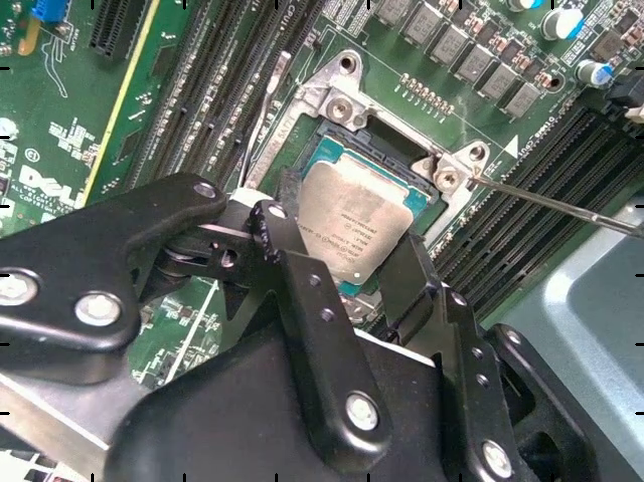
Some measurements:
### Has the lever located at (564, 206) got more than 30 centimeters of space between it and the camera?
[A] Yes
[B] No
[B]

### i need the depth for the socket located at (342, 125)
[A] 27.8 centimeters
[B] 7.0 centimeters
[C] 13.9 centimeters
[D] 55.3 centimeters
[C]

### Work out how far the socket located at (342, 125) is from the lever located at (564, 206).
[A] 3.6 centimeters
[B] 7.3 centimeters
[B]

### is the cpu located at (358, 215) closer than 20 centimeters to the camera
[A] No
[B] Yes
[B]

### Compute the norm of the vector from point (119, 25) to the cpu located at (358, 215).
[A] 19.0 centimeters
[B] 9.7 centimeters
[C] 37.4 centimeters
[B]

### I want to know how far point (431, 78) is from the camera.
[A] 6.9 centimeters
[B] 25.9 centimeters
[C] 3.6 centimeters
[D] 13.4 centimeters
[D]

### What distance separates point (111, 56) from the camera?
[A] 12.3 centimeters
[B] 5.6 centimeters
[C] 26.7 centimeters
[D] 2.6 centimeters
[A]

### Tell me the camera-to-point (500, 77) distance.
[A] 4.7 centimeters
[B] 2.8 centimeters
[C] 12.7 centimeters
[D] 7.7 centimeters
[C]

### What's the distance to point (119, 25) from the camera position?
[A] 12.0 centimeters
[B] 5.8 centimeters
[A]

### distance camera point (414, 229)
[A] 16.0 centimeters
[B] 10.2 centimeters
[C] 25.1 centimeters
[A]

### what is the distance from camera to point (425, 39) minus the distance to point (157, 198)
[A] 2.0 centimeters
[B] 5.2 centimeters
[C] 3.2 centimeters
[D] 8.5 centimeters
[C]

